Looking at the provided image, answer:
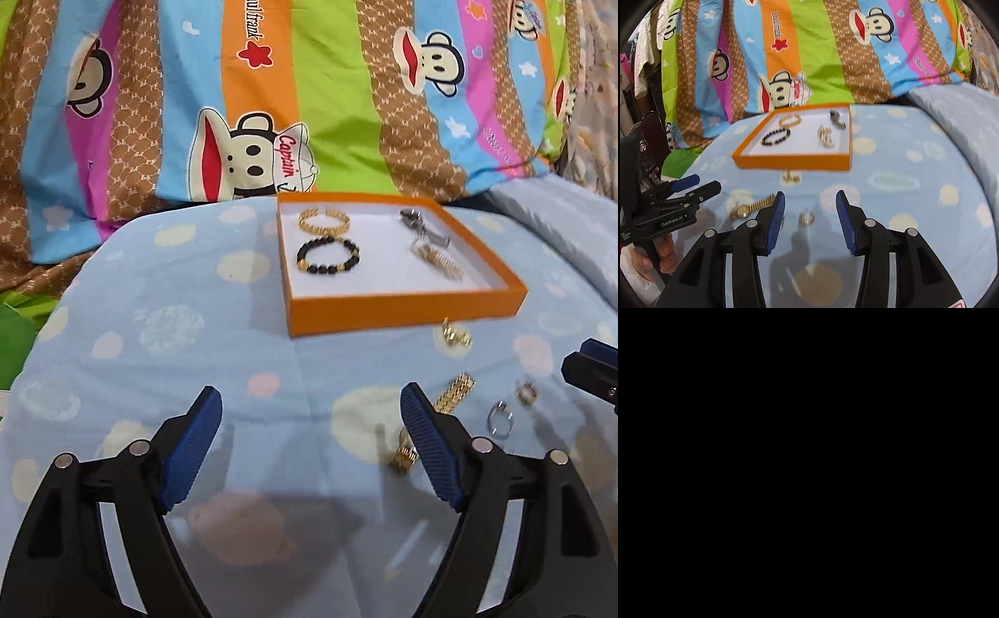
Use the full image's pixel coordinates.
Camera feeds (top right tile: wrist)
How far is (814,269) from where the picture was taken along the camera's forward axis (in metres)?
0.11

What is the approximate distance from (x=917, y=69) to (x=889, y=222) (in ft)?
1.84

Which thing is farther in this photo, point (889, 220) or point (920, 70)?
point (920, 70)

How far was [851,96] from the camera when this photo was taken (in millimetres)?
447

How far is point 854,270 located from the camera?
0.10 metres

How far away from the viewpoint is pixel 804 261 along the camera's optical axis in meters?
0.12

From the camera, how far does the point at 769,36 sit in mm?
423

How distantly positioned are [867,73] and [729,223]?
1.809ft

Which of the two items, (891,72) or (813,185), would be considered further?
(891,72)

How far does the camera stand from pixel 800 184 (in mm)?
204

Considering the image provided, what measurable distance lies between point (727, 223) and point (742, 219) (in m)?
0.03

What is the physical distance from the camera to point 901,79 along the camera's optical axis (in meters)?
0.35

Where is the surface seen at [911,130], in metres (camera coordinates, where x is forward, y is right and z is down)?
(0.244, 0.207, -0.060)

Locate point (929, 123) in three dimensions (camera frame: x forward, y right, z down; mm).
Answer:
(249, 276, -83)

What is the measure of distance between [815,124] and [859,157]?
147 mm

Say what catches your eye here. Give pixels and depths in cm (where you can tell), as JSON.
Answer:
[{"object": "gold ring", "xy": [806, 218]}, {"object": "pale blue pillow", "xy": [963, 114]}, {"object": "gold watch", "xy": [752, 208], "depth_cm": 18.5}]

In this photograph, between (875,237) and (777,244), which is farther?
(777,244)

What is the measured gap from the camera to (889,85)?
0.36 m
